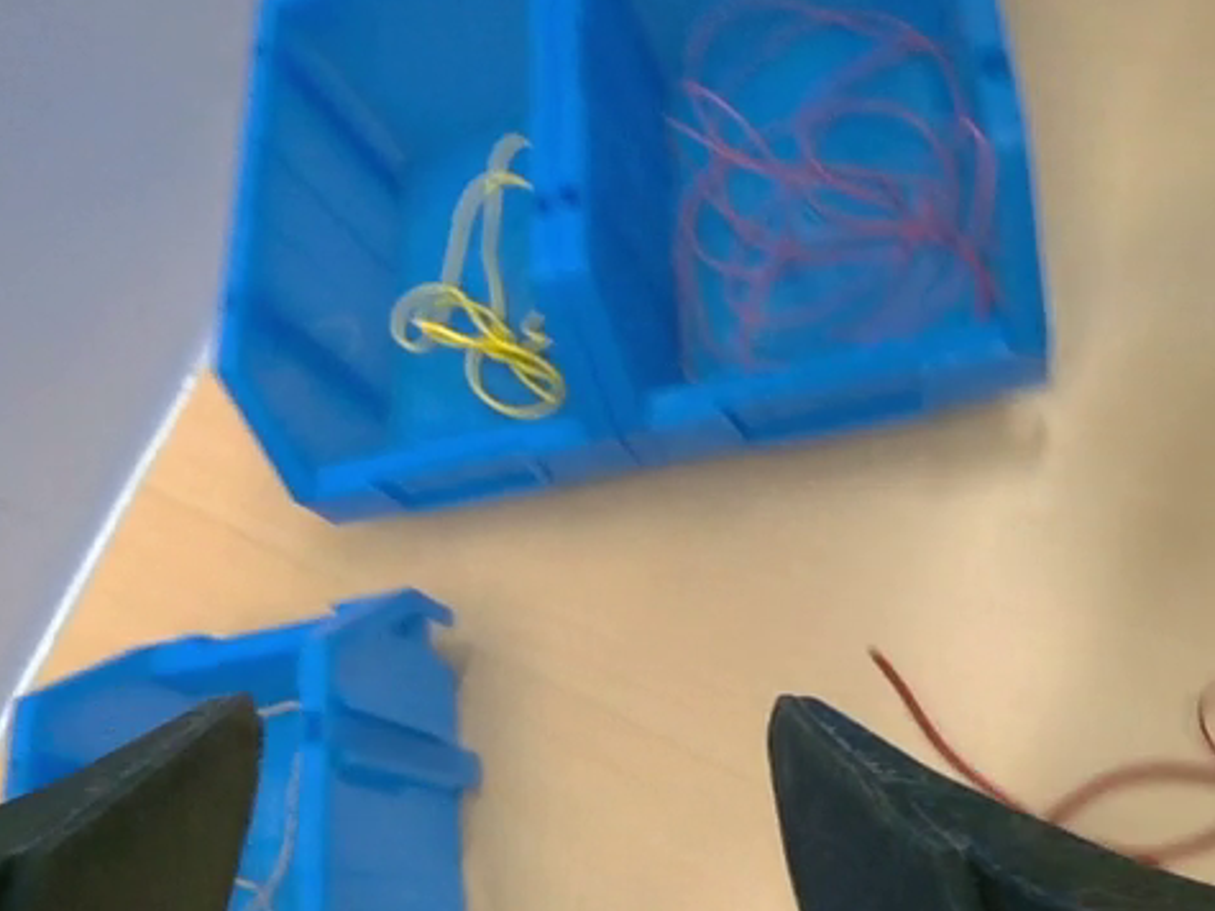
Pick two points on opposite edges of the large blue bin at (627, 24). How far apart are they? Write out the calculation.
Actual span ≈ 15.0 cm
Edges: (553, 225), (1028, 170)
Span in the image = √((1028 − 553)² + (225 − 170)²) = 478 px
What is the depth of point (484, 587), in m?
0.451
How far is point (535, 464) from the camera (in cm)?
40.6
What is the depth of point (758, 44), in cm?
46.7
